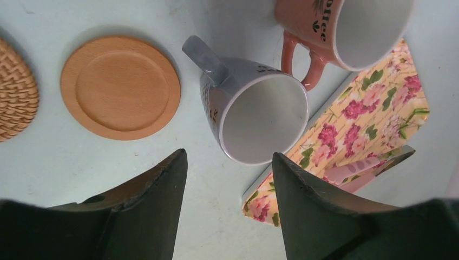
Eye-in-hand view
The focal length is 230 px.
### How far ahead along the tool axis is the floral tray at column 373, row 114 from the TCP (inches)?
6 in forward.

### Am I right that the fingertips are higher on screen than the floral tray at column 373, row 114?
No.

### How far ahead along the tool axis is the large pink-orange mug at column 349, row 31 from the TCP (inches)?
4 in forward.

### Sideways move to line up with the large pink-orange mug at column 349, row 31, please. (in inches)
From here, 4 in right.

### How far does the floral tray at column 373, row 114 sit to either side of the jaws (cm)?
My estimate is 21 cm right.

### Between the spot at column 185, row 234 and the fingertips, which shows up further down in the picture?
The spot at column 185, row 234 is further down in the picture.

